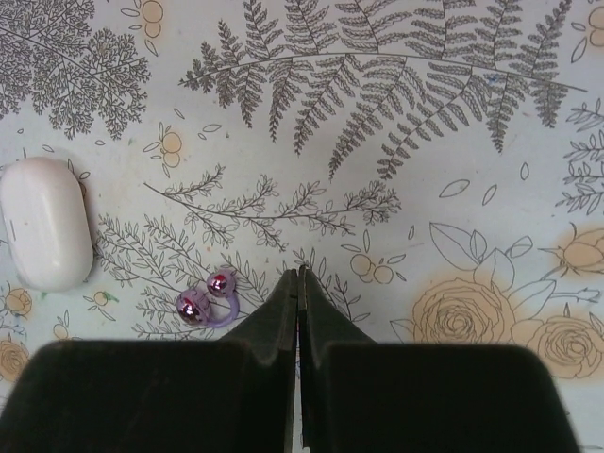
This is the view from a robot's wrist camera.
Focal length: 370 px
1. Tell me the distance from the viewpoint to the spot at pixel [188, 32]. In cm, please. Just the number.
16.7
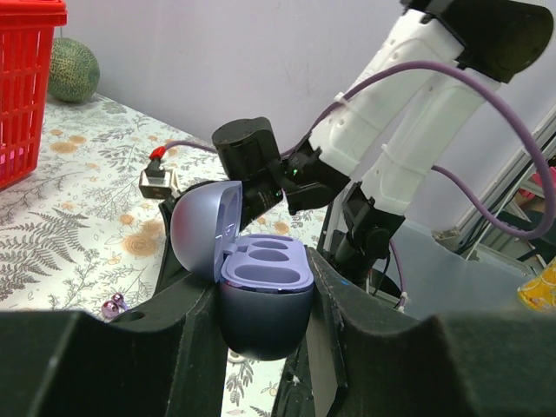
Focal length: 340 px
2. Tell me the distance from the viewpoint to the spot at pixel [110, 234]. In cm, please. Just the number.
46.2
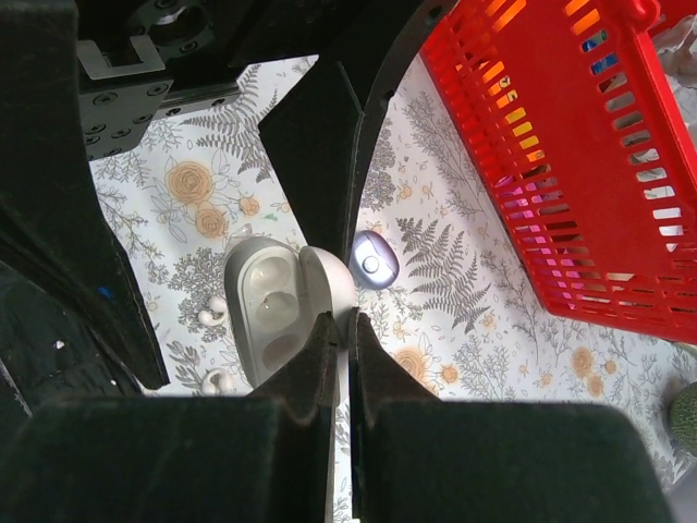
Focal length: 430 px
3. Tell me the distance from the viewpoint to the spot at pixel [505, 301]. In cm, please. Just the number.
52.2
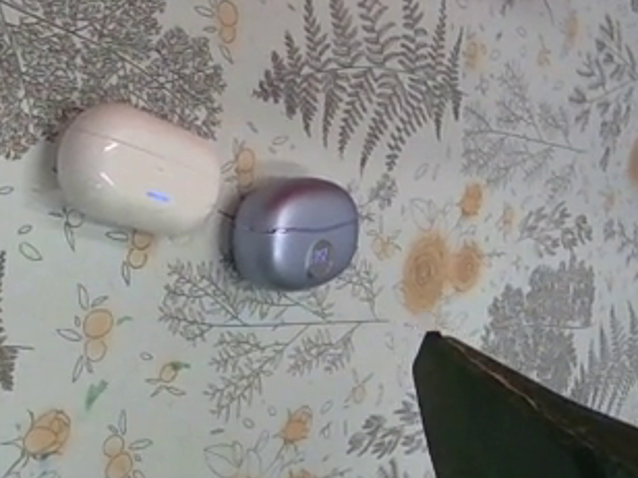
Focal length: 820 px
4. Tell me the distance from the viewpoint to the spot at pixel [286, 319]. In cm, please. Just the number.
37.5
